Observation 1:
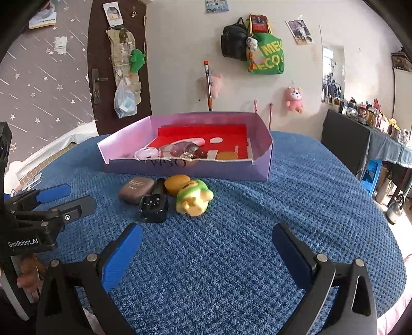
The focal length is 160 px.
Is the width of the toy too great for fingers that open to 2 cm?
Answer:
yes
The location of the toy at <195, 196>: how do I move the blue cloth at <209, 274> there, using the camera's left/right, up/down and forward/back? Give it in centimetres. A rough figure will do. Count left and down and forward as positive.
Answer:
(1, -7, 5)
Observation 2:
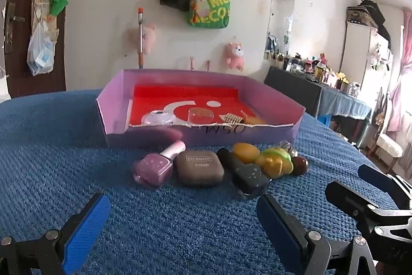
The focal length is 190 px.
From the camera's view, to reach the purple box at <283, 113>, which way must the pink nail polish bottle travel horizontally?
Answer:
right
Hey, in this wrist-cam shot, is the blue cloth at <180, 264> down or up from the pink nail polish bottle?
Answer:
down
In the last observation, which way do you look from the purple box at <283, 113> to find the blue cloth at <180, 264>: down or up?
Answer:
down
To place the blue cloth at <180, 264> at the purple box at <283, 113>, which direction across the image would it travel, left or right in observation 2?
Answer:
right
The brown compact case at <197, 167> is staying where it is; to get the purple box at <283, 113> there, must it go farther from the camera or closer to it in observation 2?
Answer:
closer
